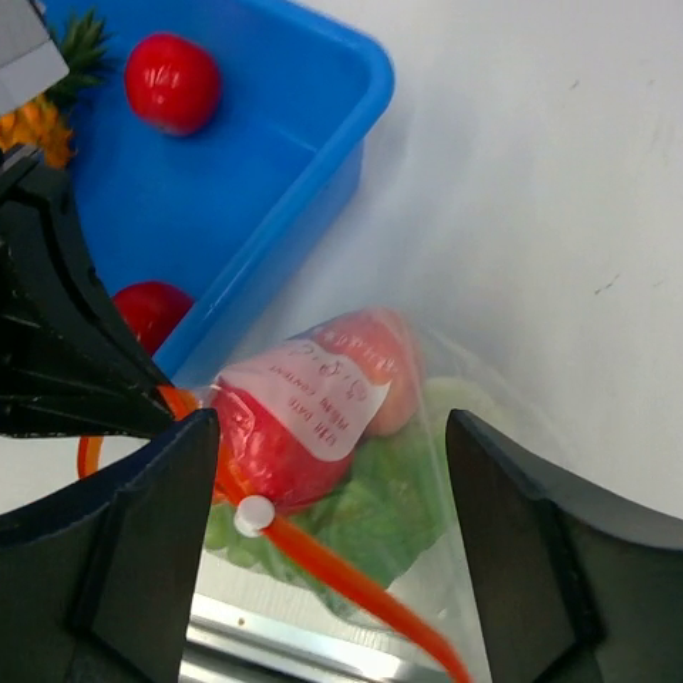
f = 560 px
### am I lined up on the red fruit at x=289, y=441 to within 4.6 centimeters
Yes or no?
No.

### Sideways distance, fingertips to the slider at x=252, y=515, in centimetres?
3.4 centimeters left.

### In the approach direction, what's the distance between the fingertips and the slider at x=252, y=515, in centimetres?
About 1.6 centimeters.

